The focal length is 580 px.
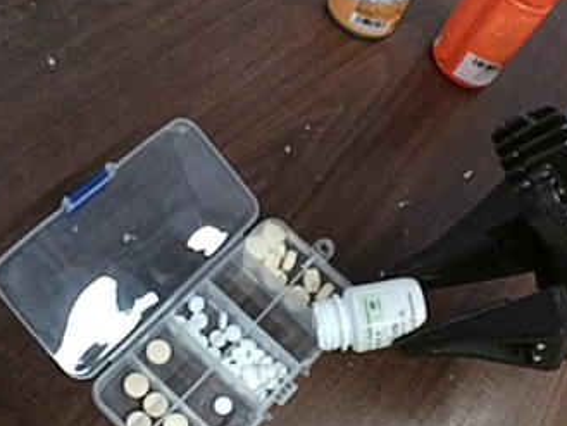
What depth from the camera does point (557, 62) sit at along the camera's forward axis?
469 mm

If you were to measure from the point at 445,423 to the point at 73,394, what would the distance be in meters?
0.191

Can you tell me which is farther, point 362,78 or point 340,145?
point 362,78

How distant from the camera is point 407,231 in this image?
33.7 centimetres

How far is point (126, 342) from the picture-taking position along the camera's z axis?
0.254 meters

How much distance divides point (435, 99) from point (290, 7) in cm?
12.1

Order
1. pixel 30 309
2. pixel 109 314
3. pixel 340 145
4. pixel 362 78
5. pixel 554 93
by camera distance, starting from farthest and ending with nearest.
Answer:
1. pixel 554 93
2. pixel 362 78
3. pixel 340 145
4. pixel 109 314
5. pixel 30 309

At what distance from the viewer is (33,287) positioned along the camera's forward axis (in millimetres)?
235

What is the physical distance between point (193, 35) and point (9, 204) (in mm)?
163

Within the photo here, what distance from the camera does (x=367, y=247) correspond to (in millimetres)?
324

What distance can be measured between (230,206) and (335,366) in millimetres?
97

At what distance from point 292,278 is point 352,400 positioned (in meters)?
0.070

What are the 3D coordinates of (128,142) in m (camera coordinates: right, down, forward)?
(-0.085, -0.039, 0.311)

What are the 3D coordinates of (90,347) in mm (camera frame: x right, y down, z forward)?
(-87, 61, 248)

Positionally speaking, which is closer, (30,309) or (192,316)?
(30,309)

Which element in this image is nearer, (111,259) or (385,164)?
(111,259)

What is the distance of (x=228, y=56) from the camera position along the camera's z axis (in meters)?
0.360

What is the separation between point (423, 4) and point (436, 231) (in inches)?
8.22

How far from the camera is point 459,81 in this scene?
406 mm

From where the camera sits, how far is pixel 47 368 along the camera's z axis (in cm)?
24.5

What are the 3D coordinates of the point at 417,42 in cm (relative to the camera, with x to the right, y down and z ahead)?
(10.3, -12.8, 42.0)

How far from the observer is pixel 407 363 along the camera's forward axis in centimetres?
29.9

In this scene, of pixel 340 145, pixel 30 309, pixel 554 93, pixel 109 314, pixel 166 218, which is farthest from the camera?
pixel 554 93
